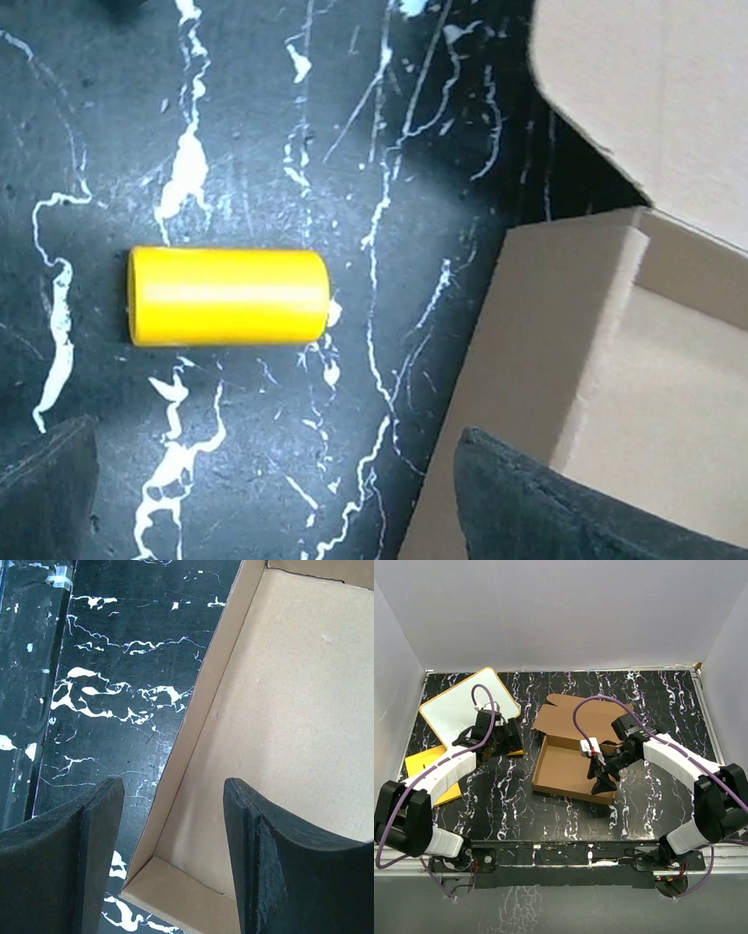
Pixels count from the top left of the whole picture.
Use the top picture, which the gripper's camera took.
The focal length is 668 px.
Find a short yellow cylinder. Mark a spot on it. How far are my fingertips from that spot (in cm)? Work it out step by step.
Where the fingertips would meet: at (270, 441), depth ~ 14.9 cm
Short yellow cylinder: at (230, 294), depth ~ 19.4 cm
Forward = object depth - fingertip depth = 19.4 - 14.9 = 4.5 cm
Right of the fingertips ~ -1.3 cm
Down from the fingertips ~ -3.7 cm
Distance = sqrt(forward**2 + right**2 + down**2) = sqrt(4.5**2 + (-1.3)**2 + (-3.7)**2) = 6.0 cm
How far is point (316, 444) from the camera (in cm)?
24.0
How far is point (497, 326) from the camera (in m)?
0.239
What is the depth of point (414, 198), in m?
0.236
